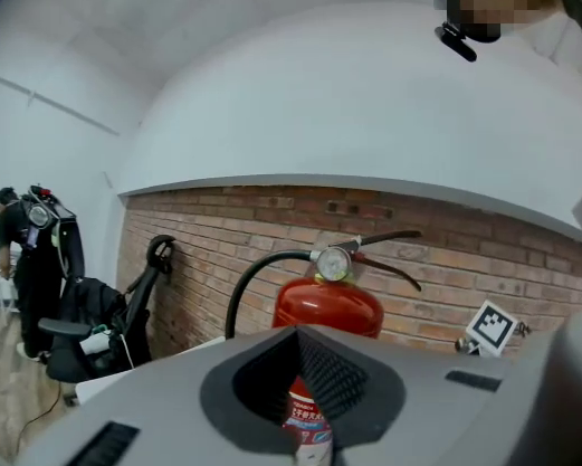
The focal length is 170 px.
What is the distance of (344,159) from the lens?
0.453 metres

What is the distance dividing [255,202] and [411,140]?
62.1 centimetres

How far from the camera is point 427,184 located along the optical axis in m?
0.364

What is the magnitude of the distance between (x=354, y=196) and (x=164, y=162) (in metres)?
1.138

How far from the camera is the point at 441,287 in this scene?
404mm

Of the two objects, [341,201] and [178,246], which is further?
[178,246]

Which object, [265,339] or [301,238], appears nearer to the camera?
[265,339]

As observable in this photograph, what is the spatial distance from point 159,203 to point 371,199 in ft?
4.696

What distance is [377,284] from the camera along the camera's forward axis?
49.0cm

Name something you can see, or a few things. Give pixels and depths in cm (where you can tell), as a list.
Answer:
- brick wall [464, 257]
- extinguisher [328, 304]: 15.3 cm
- person [24, 257]

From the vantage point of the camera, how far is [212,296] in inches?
29.22

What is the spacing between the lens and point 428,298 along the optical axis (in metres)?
0.415

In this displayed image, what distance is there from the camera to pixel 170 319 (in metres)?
0.864

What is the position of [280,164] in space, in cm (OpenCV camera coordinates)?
(-3.3, -22.4, 53.5)

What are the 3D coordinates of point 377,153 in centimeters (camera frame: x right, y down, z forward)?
(23.7, -22.4, 41.8)

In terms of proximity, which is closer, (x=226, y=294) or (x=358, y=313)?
(x=358, y=313)

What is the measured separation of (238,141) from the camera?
639 millimetres

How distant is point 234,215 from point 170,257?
475 millimetres
